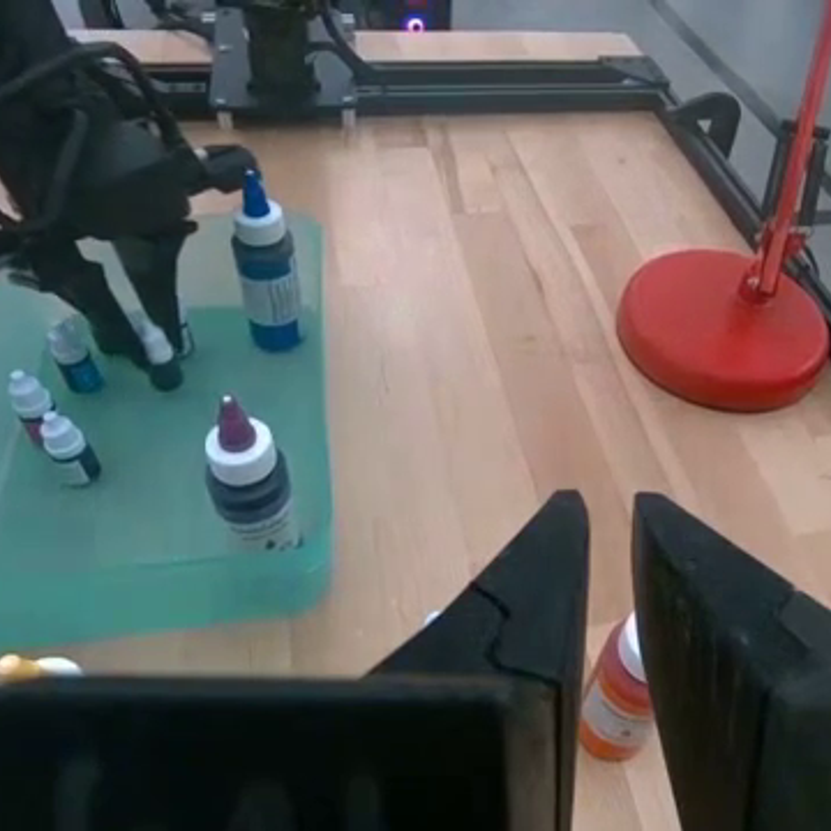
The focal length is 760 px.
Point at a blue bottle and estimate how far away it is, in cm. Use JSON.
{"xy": [264, 238], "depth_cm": 42.2}
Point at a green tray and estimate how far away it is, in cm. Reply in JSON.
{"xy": [33, 580], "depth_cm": 29.5}
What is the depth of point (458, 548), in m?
0.400
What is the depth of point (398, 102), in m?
0.705
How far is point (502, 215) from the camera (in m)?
0.617
